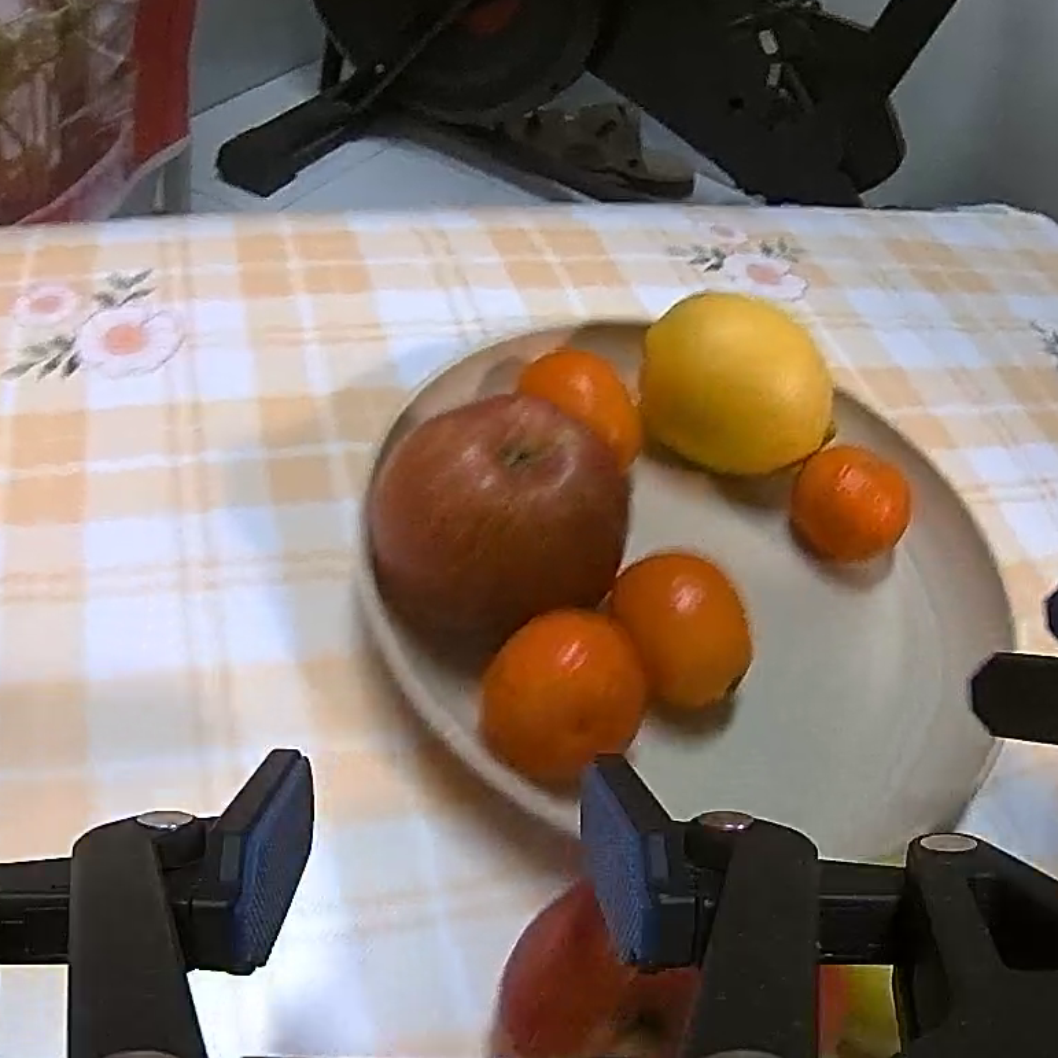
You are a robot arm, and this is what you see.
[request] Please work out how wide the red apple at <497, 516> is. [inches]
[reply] around 2.6 inches
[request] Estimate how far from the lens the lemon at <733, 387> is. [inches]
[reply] around 11.7 inches
